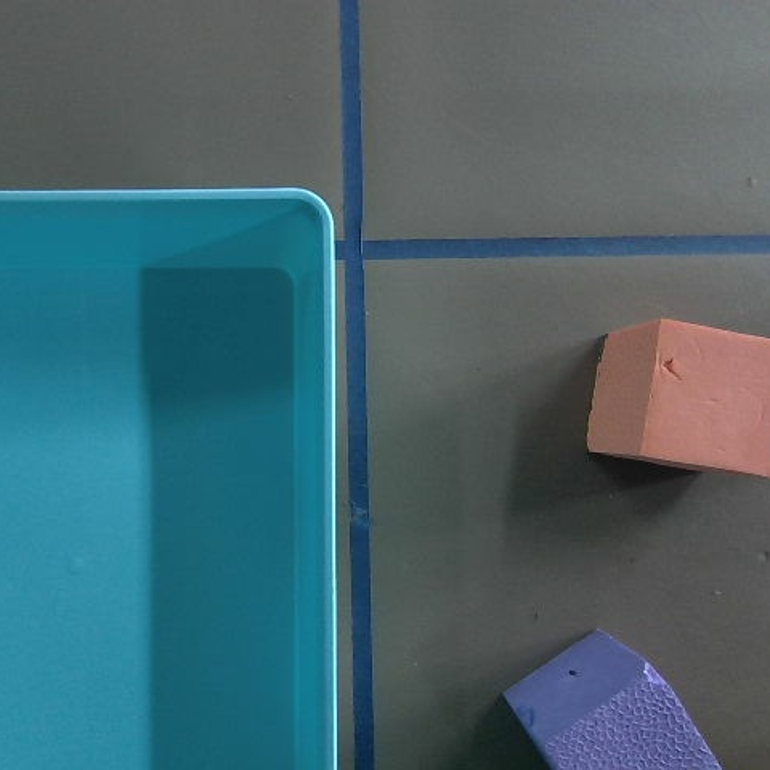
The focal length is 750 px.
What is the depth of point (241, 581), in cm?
37.2
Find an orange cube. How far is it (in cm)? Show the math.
Position in the image: (687, 393)
Edge pixels: (682, 467), (704, 328)
Span in the image = sqrt((704 - 682)^2 + (467 - 328)^2) = 141 px
Real span: about 6.1 cm
Distance from the camera = focal length * real span / span in the image = 750 * 6.1 / 141 = 32.4 cm
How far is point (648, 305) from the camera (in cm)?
38.2
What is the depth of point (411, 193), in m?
0.380
